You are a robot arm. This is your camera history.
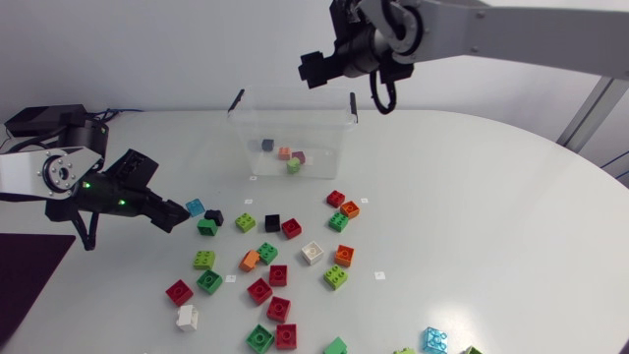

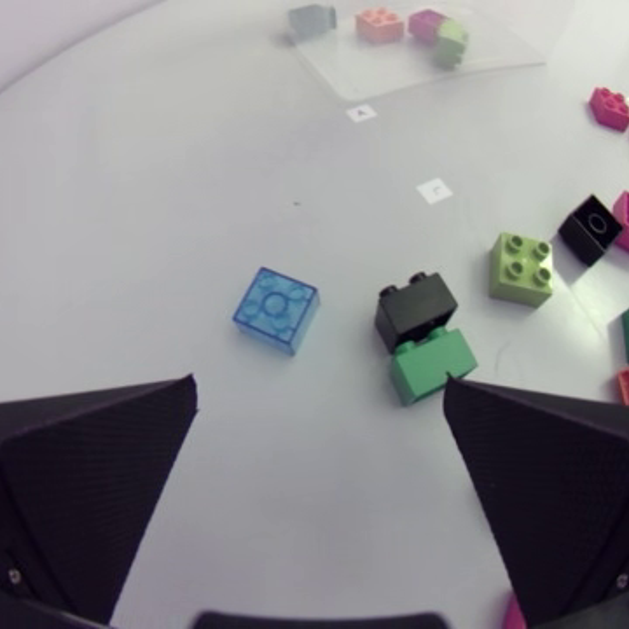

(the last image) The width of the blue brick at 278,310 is 1.3 inches.
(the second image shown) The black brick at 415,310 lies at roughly 6.6 inches from the camera.
